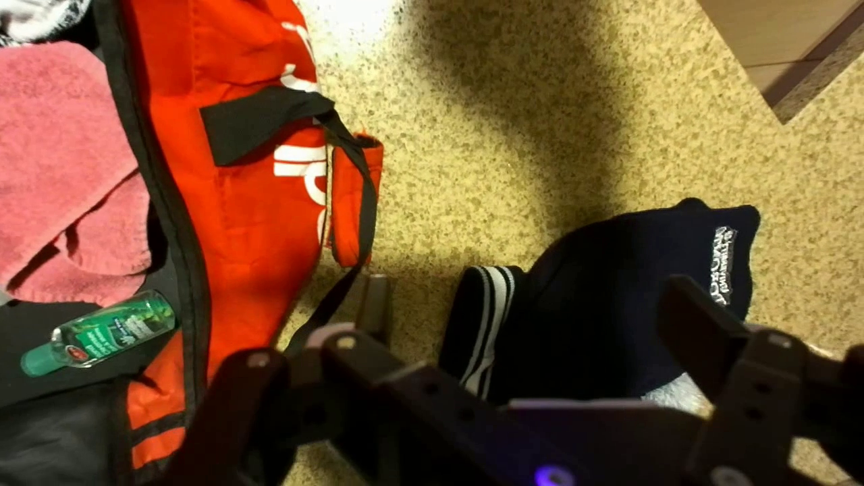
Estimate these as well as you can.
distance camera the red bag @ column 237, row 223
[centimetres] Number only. 33.0
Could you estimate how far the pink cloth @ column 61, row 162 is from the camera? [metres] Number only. 0.325
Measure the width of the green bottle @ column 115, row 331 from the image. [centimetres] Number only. 3.9
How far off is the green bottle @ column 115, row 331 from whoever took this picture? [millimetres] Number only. 386
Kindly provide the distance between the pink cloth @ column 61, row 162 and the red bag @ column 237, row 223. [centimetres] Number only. 12.0
